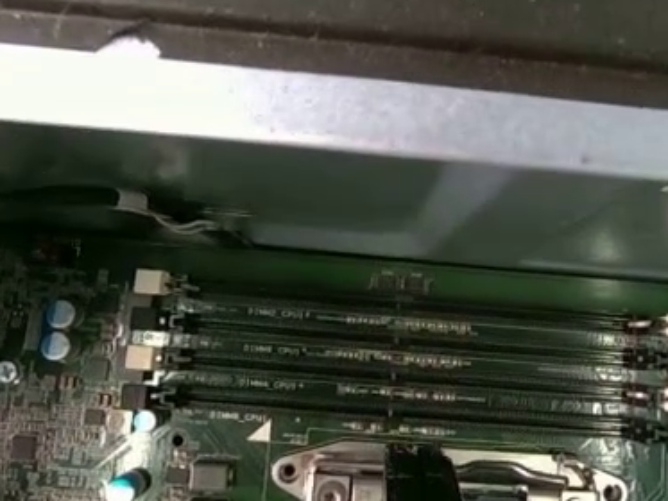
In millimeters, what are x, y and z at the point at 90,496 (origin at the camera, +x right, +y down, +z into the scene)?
(-69, 70, 207)

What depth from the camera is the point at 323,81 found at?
6.4 centimetres

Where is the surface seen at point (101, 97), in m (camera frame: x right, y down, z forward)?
(-0.021, -0.014, 0.065)

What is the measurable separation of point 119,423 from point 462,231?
115 mm

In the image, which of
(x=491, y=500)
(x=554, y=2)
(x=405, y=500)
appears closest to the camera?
(x=554, y=2)

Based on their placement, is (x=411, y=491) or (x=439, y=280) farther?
(x=439, y=280)

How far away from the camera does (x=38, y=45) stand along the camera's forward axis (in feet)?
0.21

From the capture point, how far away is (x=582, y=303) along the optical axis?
0.21 metres

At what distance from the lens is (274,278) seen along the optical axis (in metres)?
0.21

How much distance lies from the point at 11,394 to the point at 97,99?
0.17 meters

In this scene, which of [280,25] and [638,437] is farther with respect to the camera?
[638,437]

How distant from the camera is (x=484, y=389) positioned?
0.21 metres

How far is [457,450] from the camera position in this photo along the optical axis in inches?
8.08

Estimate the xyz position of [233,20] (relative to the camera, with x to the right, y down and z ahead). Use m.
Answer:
(-0.009, -0.021, 0.064)

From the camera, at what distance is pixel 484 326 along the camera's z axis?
0.688ft

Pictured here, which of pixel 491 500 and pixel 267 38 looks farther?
pixel 491 500

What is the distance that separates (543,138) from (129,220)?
14.8 cm

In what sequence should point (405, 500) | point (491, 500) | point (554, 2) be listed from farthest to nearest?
point (491, 500)
point (405, 500)
point (554, 2)

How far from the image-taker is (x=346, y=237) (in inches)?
7.42

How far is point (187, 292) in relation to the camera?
207mm

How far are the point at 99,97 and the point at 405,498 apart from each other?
0.10 m

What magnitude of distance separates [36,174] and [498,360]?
134mm

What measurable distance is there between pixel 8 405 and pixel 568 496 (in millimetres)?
164
